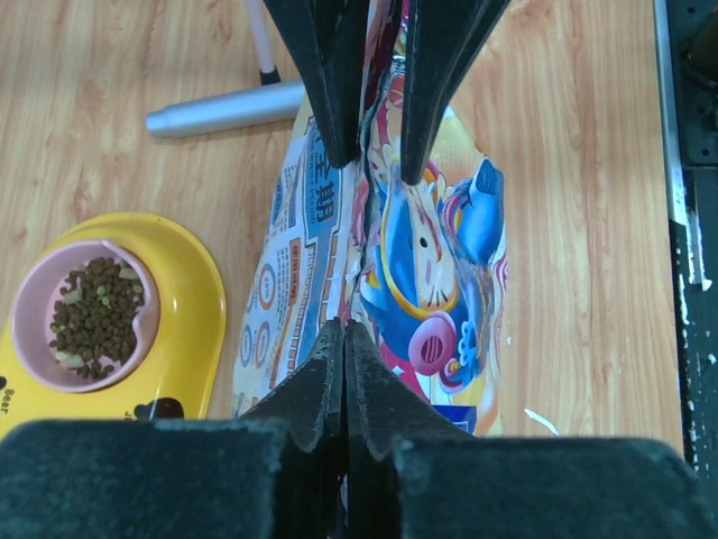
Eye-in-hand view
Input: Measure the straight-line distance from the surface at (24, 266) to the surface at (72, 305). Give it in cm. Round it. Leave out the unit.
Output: 10
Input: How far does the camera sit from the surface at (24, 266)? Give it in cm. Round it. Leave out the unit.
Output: 47
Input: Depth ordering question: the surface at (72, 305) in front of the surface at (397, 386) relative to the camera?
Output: no
